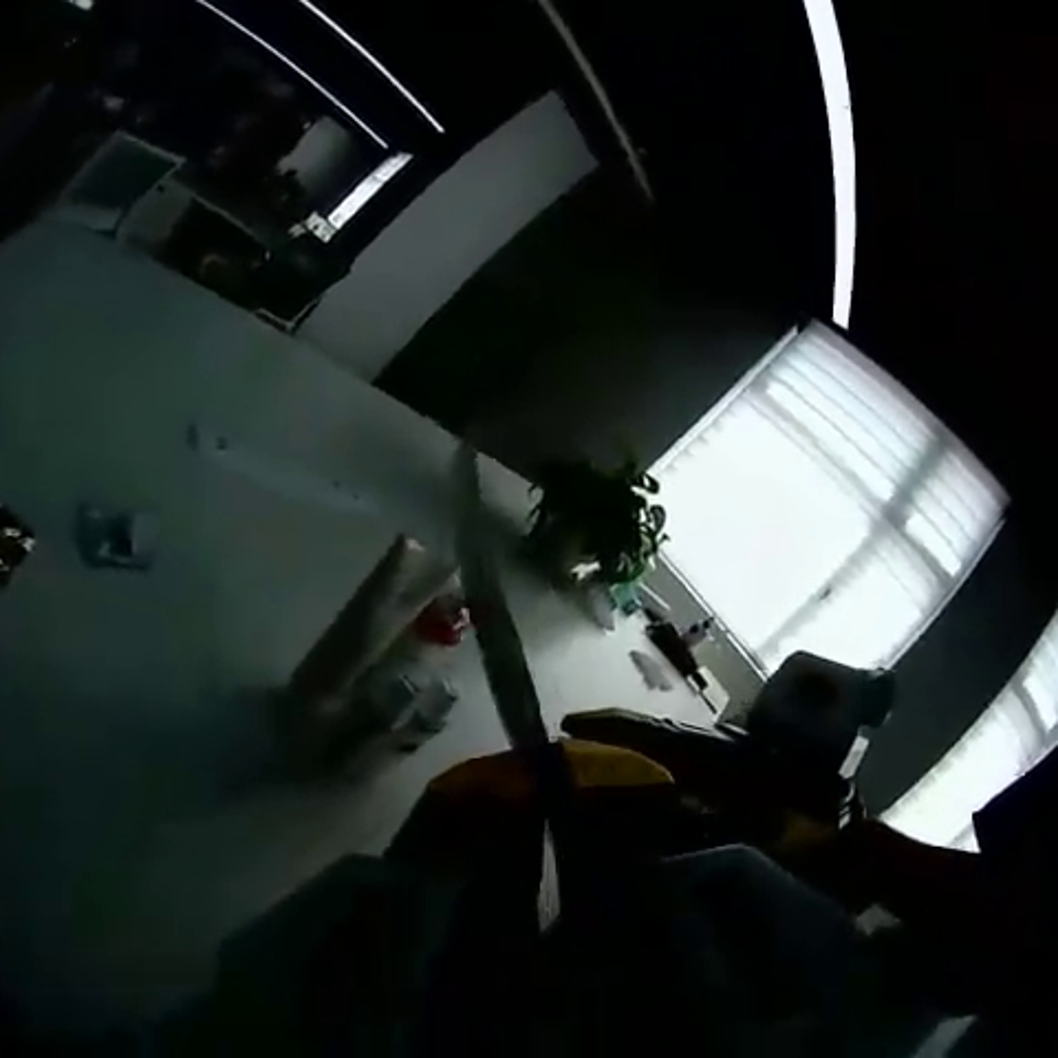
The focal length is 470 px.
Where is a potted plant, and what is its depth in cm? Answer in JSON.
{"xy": [598, 523], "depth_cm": 108.7}
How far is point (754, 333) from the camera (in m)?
2.51
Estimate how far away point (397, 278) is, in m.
2.50
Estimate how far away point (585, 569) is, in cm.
117.4
